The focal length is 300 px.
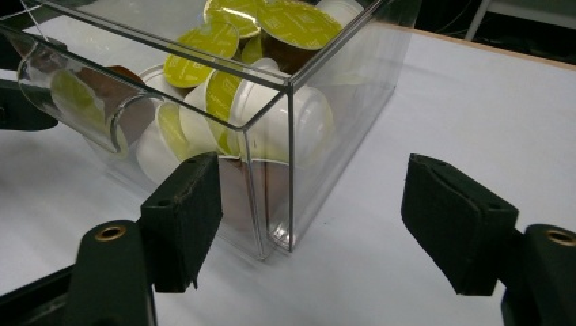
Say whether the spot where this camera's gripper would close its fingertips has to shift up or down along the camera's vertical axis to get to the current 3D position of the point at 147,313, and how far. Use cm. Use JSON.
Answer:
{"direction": "down", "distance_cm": 1.7}

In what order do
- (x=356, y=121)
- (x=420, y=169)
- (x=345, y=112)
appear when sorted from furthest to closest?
(x=356, y=121) → (x=345, y=112) → (x=420, y=169)

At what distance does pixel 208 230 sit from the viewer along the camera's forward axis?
0.083 meters

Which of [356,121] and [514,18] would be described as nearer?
[356,121]

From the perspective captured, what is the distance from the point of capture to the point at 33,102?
0.468ft

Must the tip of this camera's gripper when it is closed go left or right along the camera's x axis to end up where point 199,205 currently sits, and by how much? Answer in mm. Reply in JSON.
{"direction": "left", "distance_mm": 32}

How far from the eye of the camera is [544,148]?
22.4 centimetres

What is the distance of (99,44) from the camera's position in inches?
6.41

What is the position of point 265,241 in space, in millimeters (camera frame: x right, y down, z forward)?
(-11, 40, 149)

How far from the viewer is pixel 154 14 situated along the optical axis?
192 millimetres

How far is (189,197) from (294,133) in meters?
0.043

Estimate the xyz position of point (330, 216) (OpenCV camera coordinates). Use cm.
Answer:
(2.7, 3.4, 18.5)

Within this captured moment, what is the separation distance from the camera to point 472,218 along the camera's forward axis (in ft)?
0.227

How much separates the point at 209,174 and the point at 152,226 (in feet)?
0.075

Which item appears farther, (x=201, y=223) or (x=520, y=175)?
(x=520, y=175)

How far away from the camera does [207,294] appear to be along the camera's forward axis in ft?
0.507

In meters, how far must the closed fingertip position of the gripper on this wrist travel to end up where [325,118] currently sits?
0.029

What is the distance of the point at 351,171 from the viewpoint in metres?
0.209

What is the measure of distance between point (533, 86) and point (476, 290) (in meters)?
0.297

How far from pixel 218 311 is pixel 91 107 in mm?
114

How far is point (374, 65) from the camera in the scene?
0.170 meters

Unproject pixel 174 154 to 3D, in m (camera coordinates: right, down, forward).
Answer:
(-0.041, -0.003, 0.106)

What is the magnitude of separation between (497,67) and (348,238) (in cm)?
26.1

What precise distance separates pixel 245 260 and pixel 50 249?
11.4 cm

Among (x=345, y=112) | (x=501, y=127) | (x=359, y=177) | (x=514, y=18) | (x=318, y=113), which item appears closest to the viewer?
(x=318, y=113)

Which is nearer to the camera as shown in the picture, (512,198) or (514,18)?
(512,198)

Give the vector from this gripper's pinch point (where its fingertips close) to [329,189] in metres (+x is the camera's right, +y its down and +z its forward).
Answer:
(0.019, 0.011, 0.084)
